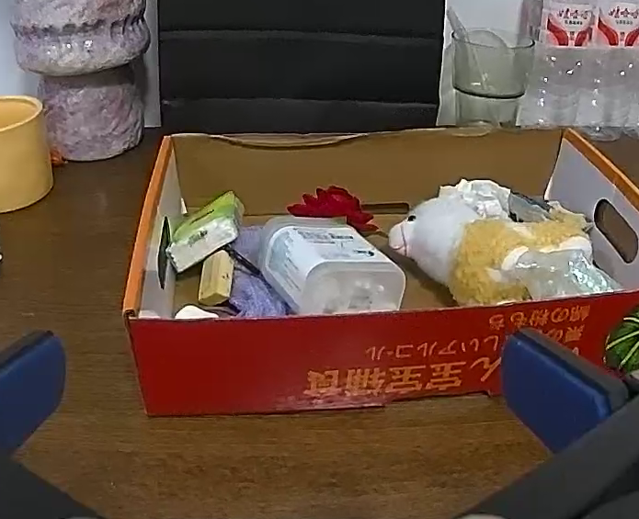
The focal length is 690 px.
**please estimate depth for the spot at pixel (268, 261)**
16.9 in

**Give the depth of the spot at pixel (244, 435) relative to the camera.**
14.1 in

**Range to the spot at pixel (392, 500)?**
12.7 in

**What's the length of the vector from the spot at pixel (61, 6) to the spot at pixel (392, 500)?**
18.9 in

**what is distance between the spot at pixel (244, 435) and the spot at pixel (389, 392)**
3.2 in

